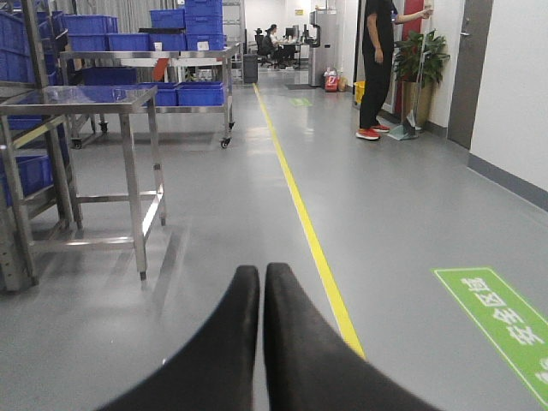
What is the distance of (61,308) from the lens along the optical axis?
1.647 meters

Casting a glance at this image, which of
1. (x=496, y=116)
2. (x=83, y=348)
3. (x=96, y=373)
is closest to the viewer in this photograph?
(x=96, y=373)

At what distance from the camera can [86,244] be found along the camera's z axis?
179.0 cm

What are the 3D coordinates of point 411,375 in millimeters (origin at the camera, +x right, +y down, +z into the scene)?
(447, 584, 1317)

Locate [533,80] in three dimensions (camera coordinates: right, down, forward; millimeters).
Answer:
(1633, -658, 2614)

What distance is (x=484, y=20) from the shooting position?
348.8 cm

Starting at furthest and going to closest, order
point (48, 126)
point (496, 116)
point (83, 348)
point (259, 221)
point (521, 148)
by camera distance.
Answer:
point (496, 116), point (521, 148), point (259, 221), point (48, 126), point (83, 348)

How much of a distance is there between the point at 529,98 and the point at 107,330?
2689 millimetres

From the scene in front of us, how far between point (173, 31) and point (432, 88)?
2.613 m

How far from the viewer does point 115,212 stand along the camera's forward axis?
98.98 inches

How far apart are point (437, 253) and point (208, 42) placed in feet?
8.873

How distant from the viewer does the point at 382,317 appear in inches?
62.38

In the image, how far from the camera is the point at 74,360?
1386 millimetres

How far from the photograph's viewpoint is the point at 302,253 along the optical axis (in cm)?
204.2

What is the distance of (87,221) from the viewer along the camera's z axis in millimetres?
2395

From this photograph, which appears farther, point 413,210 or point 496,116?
point 496,116

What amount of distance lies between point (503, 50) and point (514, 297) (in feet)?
6.206

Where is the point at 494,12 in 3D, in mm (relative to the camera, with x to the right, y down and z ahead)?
(1588, -1221, 2971)

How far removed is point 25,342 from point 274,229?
4.083 feet

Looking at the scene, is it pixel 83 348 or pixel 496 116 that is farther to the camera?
pixel 496 116

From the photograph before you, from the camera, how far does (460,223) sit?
236.9 cm

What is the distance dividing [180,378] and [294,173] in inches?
123.65

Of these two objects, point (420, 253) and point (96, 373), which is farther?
point (420, 253)
